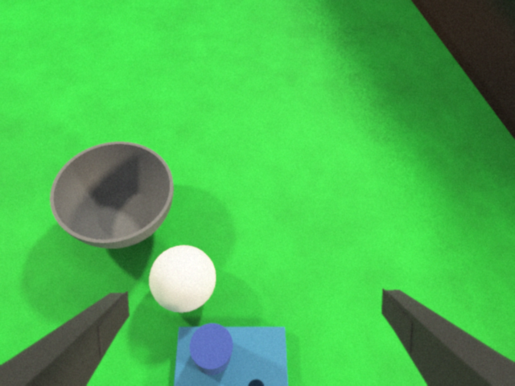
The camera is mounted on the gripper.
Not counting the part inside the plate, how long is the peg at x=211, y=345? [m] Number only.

0.05

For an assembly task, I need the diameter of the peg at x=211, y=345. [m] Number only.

0.03

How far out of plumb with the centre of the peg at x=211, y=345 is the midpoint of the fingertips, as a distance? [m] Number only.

0.02

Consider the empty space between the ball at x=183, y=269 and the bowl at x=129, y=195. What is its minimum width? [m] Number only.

0.02

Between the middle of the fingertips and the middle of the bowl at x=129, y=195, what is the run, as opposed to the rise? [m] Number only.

0.18

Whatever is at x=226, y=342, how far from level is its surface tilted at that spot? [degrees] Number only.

0

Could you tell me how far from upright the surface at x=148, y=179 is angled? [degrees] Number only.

34

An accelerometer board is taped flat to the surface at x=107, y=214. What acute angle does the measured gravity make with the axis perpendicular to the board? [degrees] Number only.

0

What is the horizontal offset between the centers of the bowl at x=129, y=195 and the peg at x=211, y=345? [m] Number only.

0.16

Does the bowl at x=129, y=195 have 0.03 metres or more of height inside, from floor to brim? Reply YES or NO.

YES

